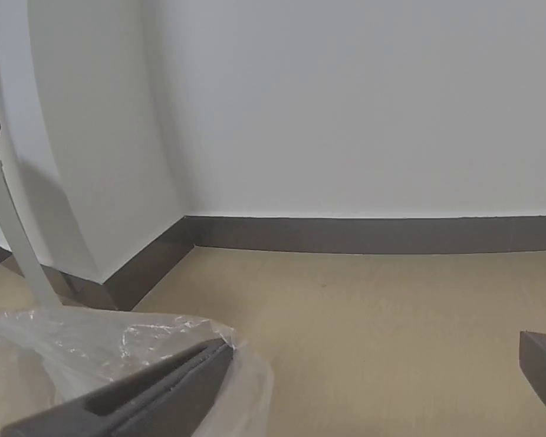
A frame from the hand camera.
Prompt: How far away does point <201, 40> sit from the point where this was shot?
a) 0.60 m
b) 1.17 m
Response: a

Prompt: I want to know how far point <304, 47> is from the camera.
a) 0.32 m
b) 0.52 m
Response: b

Prompt: Point <338, 86> or point <299, 258>: which one is farther away from the camera?
a) point <338, 86>
b) point <299, 258>
Response: b

Prompt: From the camera, how far is point <545, 281>?
a) 0.75 m
b) 2.22 m
c) 1.29 m
d) 0.43 m
Response: d

Prompt: Let me know the depth of point <517, 201>.
a) 1.33 m
b) 0.80 m
c) 2.21 m
d) 0.48 m
Response: d

Prompt: Along the viewing direction, how far away is point <284, 424>?
a) 0.39 m
b) 0.56 m
c) 0.81 m
d) 0.27 m
Response: a

